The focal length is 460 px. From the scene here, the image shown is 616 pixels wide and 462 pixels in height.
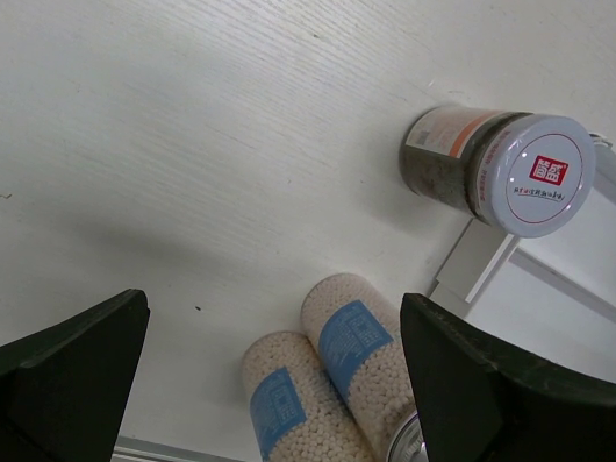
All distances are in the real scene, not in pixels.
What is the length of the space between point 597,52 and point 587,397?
0.341 meters

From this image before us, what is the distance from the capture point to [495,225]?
23.5 cm

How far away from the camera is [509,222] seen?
0.231m

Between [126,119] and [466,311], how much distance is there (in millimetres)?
242

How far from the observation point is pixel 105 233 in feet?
0.873

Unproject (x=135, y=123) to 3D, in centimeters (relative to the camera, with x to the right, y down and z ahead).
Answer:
(-9.7, -6.0, 25.4)

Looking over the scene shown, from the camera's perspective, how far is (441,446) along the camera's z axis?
0.108 m

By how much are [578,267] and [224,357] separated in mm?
288

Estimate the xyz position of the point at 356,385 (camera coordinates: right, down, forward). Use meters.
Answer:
(0.024, 0.079, 0.231)

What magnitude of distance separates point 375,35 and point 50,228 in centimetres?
22.3

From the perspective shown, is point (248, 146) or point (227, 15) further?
point (248, 146)

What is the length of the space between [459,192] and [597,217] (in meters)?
0.184

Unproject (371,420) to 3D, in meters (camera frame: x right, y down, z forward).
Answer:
(0.030, 0.089, 0.211)

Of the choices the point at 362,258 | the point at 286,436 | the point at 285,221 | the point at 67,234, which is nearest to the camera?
the point at 286,436

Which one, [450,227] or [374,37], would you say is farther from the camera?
[450,227]

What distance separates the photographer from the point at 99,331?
112mm

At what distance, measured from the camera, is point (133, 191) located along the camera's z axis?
0.867 feet

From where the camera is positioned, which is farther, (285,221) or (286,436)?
(285,221)

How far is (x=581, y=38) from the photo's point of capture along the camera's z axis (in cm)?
32.1

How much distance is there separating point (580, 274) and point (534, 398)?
1.184 feet

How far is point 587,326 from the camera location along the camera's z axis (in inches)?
15.67

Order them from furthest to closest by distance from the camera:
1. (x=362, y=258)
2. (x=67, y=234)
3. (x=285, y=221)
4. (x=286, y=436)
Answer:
(x=362, y=258) → (x=285, y=221) → (x=67, y=234) → (x=286, y=436)

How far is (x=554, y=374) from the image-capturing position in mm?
81
